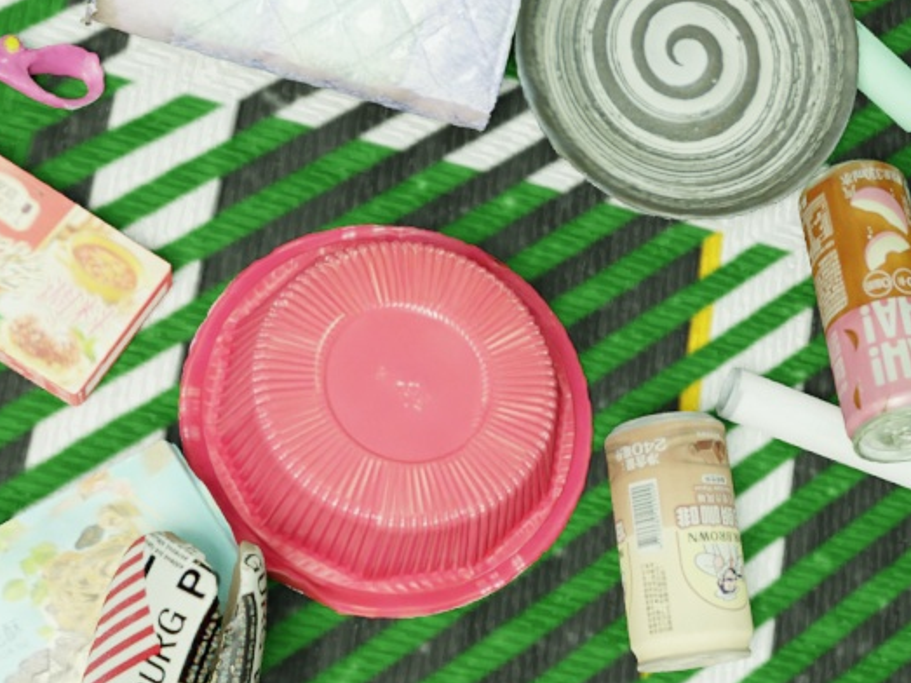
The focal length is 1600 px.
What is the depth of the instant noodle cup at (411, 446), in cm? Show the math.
Edges: (179, 420), (591, 420)
True size ≈ 18.8 cm
Size in the image = 591 - 179 = 412 px
Depth = focal length * true size / size in the image = 1600 * 18.8 / 412 = 73.0 cm
